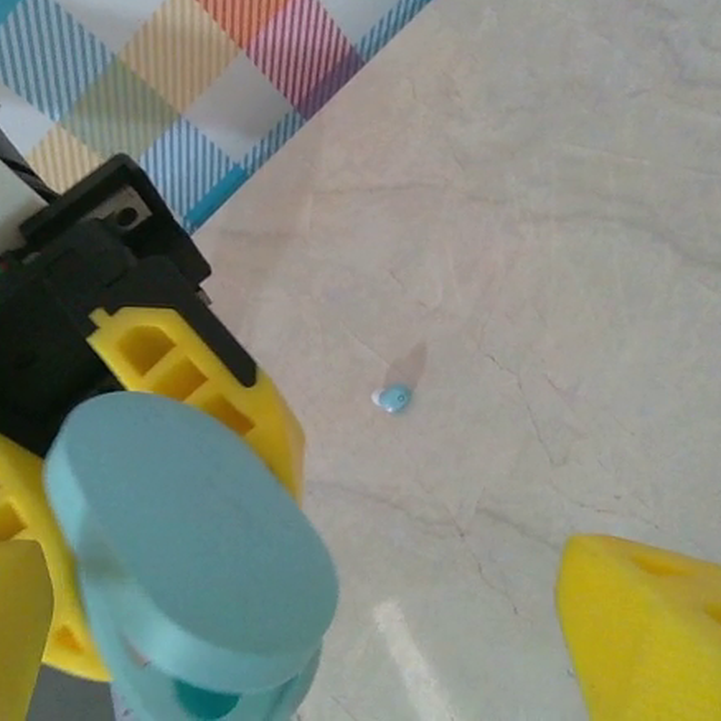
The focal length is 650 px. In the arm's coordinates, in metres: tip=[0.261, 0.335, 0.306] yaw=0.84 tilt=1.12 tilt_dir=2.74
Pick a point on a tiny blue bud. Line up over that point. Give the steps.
Tiny blue bud: pixel (393, 400)
Where the gripper would land: (653, 683)
Gap right in the image ≈ -0.113 m
Gap up in the image ≈ 0.174 m
Image right, in the arm's axes = (cos(yaw), sin(yaw)) = (cos(0.84), sin(0.84)) = (0.667, 0.745)
Image up, in the arm's axes = (-sin(yaw), cos(yaw)) = (-0.745, 0.667)
Move = gap right · image right + gap up · image up = -0.113 · (0.667, 0.745) + 0.174 · (-0.745, 0.667) = (-0.205, 0.032) m
Target = tip + move = (0.261, 0.335) + (-0.205, 0.032) = (0.056, 0.367) m
Length of the move = √((-0.205)² + 0.032²) = 0.207 m
Lined up before the move (within 0.02 m)? 0.207 ≥ 0.02, so no
